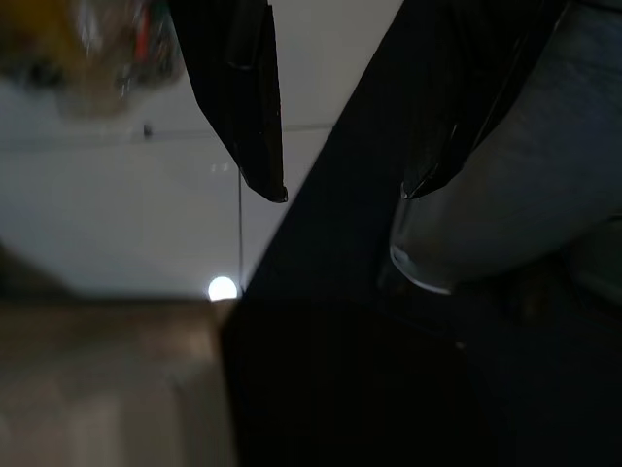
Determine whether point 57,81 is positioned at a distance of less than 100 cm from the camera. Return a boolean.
True
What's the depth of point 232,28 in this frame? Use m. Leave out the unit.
0.065
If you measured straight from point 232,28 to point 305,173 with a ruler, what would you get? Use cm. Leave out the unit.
61.7
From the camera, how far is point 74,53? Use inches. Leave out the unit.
24.1
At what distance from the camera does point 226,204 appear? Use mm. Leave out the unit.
677
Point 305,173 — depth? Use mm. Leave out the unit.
676
